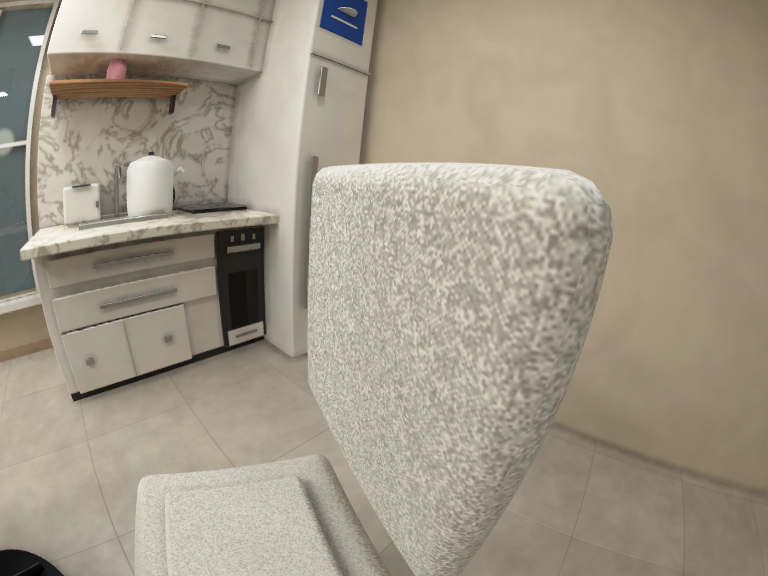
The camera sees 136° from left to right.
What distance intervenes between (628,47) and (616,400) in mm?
1755

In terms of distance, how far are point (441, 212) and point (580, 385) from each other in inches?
65.44

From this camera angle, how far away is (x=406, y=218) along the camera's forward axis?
23.9 cm

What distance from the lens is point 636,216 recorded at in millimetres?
1121

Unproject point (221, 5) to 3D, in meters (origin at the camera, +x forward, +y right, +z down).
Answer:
(1.271, -1.002, -1.743)

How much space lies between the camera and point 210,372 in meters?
1.713

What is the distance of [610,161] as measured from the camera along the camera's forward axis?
3.748ft

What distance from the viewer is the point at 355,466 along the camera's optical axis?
385 mm

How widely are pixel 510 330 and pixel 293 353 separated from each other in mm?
1985

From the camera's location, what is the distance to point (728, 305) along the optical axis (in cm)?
86.8

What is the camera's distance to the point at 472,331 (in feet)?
0.594

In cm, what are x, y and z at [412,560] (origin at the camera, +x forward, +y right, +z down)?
(25.7, 3.0, 28.9)

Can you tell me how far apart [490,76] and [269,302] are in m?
1.901

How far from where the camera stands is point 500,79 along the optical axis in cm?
136.3

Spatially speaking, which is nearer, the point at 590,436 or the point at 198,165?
the point at 590,436

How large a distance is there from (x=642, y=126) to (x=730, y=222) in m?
0.599

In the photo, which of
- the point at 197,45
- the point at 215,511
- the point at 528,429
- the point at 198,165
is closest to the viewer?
the point at 528,429

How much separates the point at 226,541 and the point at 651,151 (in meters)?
1.903

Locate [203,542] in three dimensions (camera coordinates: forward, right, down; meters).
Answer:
(0.377, -0.314, 0.443)

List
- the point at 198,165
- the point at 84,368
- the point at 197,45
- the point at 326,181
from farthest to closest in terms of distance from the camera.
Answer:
the point at 198,165 → the point at 197,45 → the point at 84,368 → the point at 326,181

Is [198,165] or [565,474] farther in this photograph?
[198,165]

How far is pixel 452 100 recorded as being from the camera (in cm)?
155.7
